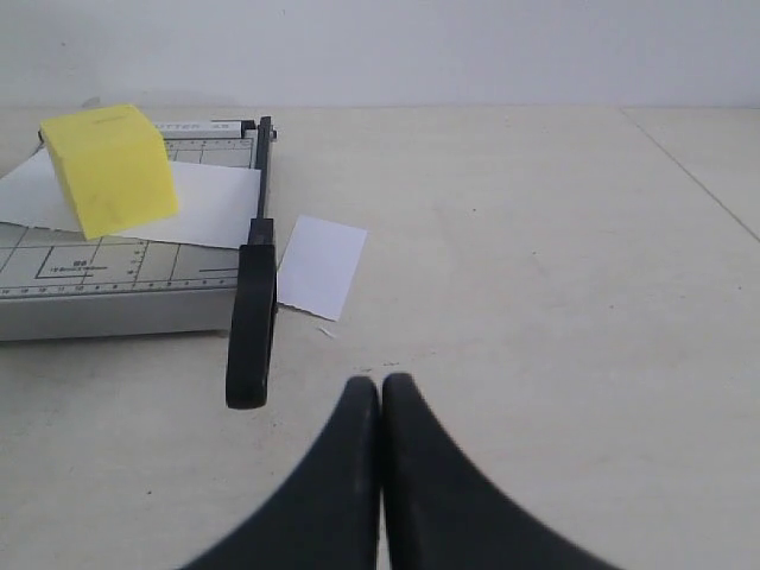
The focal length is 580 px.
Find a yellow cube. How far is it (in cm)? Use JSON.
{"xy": [107, 151], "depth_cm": 36.5}
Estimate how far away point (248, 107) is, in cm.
67.4
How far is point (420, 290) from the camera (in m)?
0.420
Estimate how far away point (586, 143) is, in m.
0.630
